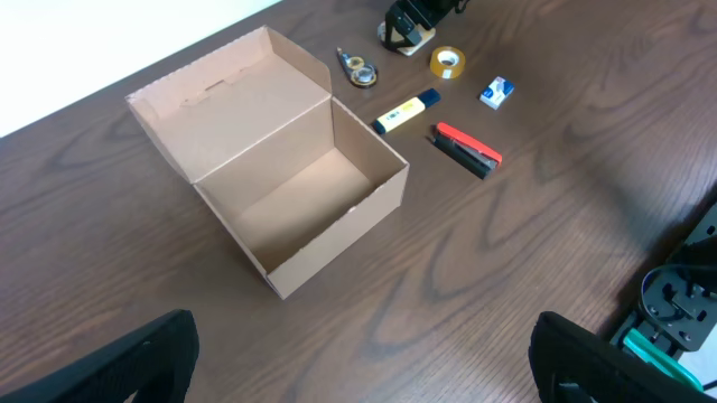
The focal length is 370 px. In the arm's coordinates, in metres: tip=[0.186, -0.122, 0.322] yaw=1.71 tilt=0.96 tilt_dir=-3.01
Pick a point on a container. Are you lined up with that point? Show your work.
Container: pixel (280, 184)
Going straight down, the gripper lands at: (354, 383)
Error right in the image: about -0.104 m
Error up in the image: about 0.243 m
Image right, in the arm's axes = (cos(yaw), sin(yaw)) = (cos(1.71), sin(1.71)) = (-0.139, 0.990)
Image up, in the arm's axes = (-sin(yaw), cos(yaw)) = (-0.990, -0.139)
Move = error right * image right + error up * image up = -0.104 * (-0.139, 0.990) + 0.243 * (-0.990, -0.139) = (-0.226, -0.137) m
Target = tip + move = (0.186, -0.122) + (-0.226, -0.137) = (-0.040, -0.259) m
Distance to move = sqrt((-0.226)^2 + (-0.137)^2) = 0.264 m
Lined up (within 0.02 m)? 0.264 >= 0.02, so no
